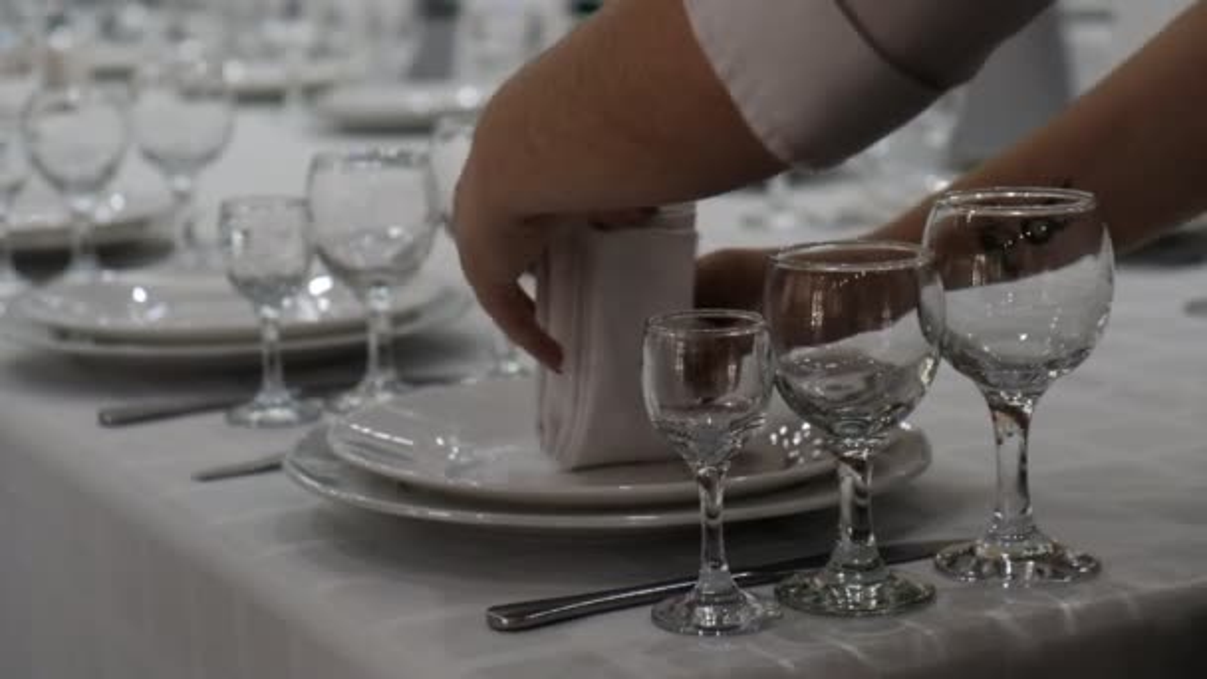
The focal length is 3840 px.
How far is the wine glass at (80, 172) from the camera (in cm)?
243.7
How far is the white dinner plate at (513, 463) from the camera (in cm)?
172.4
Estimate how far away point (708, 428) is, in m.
1.51
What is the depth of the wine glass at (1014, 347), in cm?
156.4
